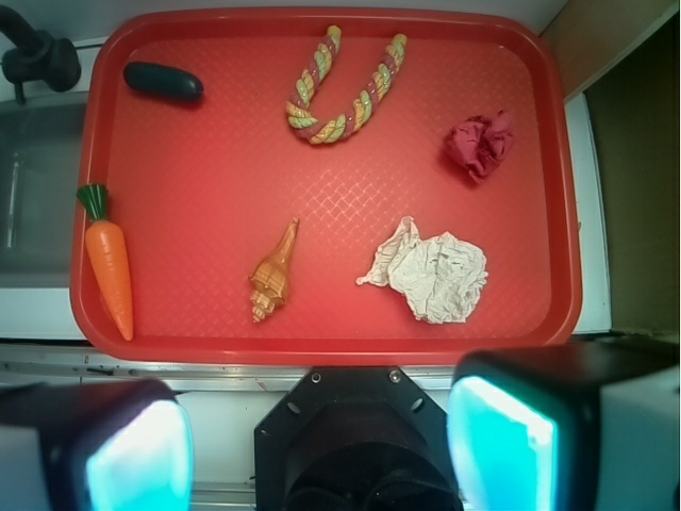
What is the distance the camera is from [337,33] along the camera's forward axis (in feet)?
0.918

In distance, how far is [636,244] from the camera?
0.256 m

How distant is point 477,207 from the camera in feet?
0.912

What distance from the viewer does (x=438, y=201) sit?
0.910 feet

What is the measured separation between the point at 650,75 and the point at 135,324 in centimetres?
43.3

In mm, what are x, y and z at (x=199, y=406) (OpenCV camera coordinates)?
(-96, 112, 266)

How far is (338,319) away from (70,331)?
0.216m

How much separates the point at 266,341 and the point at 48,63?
0.284m

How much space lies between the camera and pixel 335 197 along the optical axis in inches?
10.85

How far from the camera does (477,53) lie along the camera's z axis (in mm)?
287

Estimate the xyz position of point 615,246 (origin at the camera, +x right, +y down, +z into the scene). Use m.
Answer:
(0.245, -0.012, 0.277)

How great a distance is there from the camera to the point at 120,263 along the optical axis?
0.255 metres

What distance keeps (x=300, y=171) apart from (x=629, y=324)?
0.961 ft

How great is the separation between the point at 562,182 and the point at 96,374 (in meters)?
0.403

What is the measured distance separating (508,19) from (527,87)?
0.198 feet

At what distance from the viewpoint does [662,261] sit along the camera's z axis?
233 mm

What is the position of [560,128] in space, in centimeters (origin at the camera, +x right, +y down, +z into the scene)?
(19.3, -10.8, 27.3)

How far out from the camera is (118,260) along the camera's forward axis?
0.255 meters
